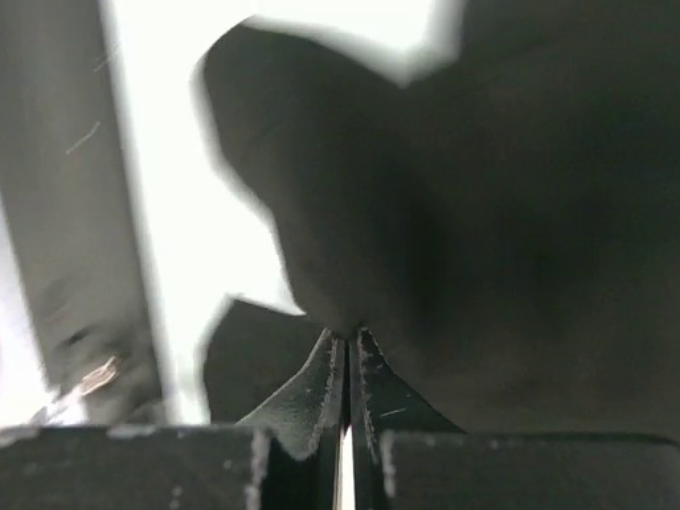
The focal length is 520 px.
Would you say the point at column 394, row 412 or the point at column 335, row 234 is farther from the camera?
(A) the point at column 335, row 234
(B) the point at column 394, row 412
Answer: (A) the point at column 335, row 234
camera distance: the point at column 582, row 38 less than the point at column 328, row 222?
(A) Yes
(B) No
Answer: (A) Yes
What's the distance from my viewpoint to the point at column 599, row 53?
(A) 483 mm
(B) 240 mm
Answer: (B) 240 mm
